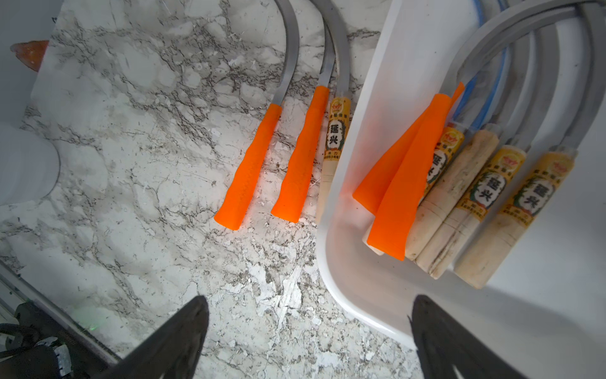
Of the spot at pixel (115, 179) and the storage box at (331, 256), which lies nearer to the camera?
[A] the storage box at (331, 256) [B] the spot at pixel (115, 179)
A
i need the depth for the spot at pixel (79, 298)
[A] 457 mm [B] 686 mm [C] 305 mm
C
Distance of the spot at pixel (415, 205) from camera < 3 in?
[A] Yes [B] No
B
